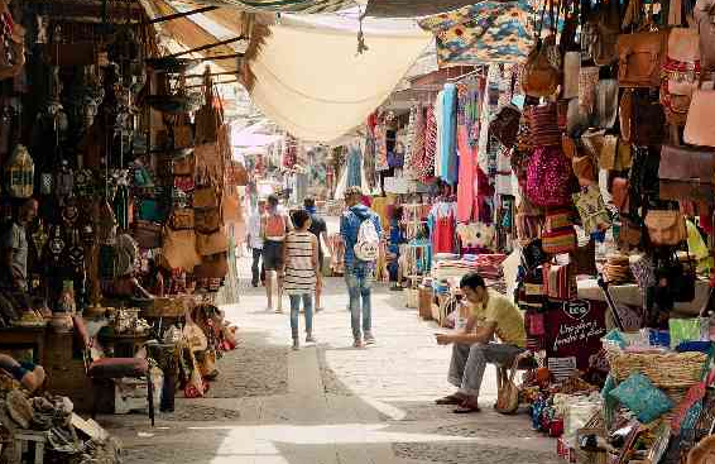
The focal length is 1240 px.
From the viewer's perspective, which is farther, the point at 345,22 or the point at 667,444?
the point at 345,22

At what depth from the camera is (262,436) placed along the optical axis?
8855 millimetres

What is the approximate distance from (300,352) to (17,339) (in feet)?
18.8

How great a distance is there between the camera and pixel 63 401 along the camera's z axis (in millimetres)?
7762

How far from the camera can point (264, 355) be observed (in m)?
13.5

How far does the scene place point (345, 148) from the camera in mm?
30502

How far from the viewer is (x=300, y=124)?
48.0ft

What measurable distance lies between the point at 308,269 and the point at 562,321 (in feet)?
15.7

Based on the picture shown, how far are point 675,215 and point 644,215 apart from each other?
440mm

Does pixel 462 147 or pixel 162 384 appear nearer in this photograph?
pixel 162 384

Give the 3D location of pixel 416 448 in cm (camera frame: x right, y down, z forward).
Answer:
(40, 148, 847)

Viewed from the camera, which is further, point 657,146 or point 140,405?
point 140,405

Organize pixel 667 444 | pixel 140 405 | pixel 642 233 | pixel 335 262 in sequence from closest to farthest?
1. pixel 667 444
2. pixel 642 233
3. pixel 140 405
4. pixel 335 262

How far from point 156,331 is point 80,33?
2.74 meters

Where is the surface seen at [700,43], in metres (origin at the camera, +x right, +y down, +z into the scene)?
(1.53, -0.84, 5.49)

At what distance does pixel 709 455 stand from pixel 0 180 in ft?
17.6

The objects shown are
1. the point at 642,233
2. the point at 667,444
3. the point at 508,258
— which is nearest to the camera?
the point at 667,444

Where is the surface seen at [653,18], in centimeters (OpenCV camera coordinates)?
(175, -126, 726)

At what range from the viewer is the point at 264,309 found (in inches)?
762

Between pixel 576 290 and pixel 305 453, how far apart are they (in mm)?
2872

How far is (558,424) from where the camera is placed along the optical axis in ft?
28.9

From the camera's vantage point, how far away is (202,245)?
12.1 m

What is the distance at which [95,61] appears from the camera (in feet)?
30.5
